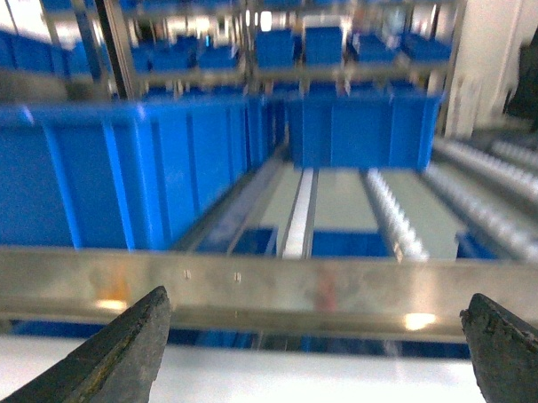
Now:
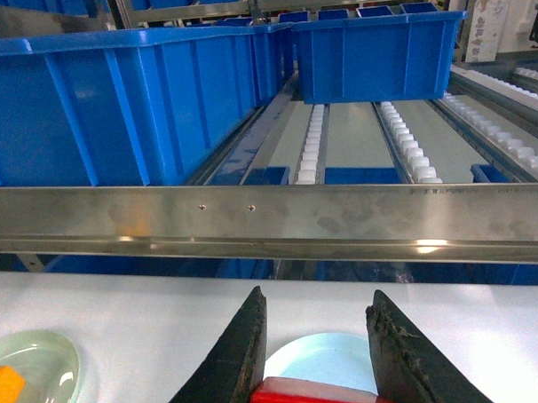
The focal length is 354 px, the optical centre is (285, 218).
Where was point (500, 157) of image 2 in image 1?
[483, 228]
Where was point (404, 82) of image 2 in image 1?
[389, 153]
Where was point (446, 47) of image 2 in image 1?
[427, 125]
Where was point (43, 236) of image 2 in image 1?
[18, 299]
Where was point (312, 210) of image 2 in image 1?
[299, 282]
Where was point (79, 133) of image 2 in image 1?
[68, 197]
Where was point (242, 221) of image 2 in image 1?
[227, 291]
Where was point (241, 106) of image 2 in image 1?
[232, 171]
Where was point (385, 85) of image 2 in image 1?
[371, 155]
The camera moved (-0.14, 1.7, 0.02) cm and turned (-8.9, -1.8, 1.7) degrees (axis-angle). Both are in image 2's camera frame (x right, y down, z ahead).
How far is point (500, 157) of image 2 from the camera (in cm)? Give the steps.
Match in image 1: (483, 228)
Lens distortion: small
With the camera's turn undone = (483, 228) rotated by (8.9, 1.8, -1.7) degrees = (499, 166)
Parallax in y = 166 - 157 = 9 px, too small to triangulate
Depth ≈ 53.0 cm
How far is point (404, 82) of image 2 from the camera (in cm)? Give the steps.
Match in image 1: (389, 153)
Lens distortion: small
With the camera's turn undone = (389, 153) rotated by (8.9, 1.8, -1.7) degrees = (403, 90)
Parallax in y = 90 - 82 = 8 px, too small to triangulate
Depth ≈ 76.9 cm
